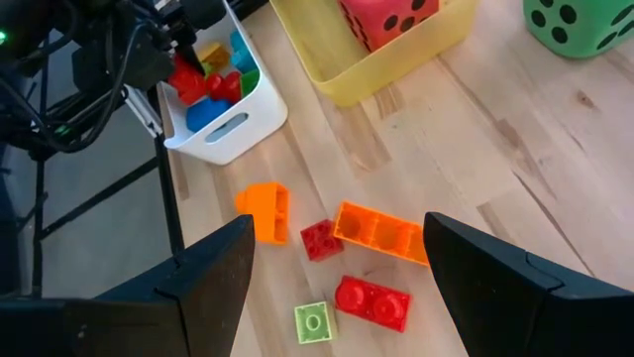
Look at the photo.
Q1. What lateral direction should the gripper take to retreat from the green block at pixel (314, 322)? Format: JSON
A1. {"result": "right"}

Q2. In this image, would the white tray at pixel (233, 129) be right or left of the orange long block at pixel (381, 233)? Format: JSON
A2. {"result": "left"}

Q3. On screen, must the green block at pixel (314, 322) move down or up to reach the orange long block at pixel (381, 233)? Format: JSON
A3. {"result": "up"}

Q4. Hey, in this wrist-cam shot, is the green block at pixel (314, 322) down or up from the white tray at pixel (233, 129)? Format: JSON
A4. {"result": "down"}

